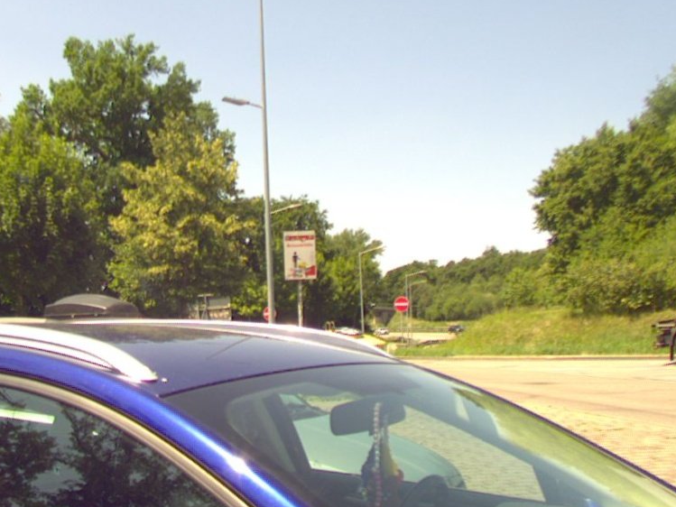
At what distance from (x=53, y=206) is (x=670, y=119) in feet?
118

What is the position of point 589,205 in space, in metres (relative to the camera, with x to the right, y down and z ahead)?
(12.28, -2.26, 50.33)

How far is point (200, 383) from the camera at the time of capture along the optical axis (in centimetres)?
249

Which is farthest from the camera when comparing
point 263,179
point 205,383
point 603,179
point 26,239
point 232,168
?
point 603,179

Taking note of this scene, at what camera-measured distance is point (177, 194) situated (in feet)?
77.8

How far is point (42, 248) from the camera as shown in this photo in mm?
33111

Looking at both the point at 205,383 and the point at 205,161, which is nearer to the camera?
the point at 205,383

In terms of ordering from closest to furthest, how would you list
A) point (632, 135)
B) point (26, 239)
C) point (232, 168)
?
1. point (232, 168)
2. point (26, 239)
3. point (632, 135)

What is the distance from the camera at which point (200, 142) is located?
83.1 ft

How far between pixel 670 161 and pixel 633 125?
2734mm

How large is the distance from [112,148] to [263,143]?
150ft

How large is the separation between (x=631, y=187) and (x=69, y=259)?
95.4 ft

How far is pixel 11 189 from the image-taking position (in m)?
33.5

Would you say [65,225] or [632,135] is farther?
[632,135]

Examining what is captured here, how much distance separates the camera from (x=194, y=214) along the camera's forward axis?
2394 cm

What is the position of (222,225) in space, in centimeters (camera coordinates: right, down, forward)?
(-322, -77, 2495)

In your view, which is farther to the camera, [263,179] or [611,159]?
[611,159]

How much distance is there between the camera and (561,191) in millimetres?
51756

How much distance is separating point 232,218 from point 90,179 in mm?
47926

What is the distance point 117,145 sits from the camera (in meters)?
70.7

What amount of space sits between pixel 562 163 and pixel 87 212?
89.9ft

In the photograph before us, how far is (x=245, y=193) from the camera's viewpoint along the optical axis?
24702mm

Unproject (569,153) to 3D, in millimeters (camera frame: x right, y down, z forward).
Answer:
(12383, -5312, 55290)
